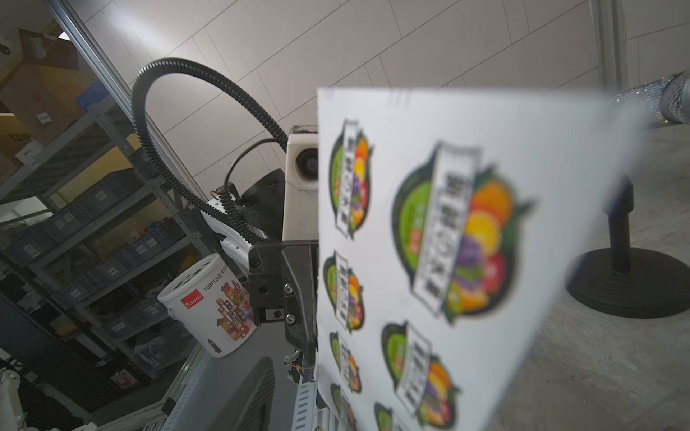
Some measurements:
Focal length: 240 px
Operator: How do the point at 424,367 and the point at 324,76 compare, which is closer to the camera?
Robot: the point at 424,367
Operator: How do the point at 604,291 and the point at 316,348 compare, which is closer to the camera?
Robot: the point at 316,348
Operator: How do the point at 616,312 and the point at 521,39 compare, which is closer to the camera?
Robot: the point at 616,312
Operator: Estimate how far from the lens the point at 303,65 is. A rough figure will do. Say it as you would aloud.
Robot: five hundred eighty-eight millimetres
Operator: How distant is the point at 521,39 from the point at 616,312? A rough figure will do. Say it as you would aloud.
Robot: five hundred forty-six millimetres
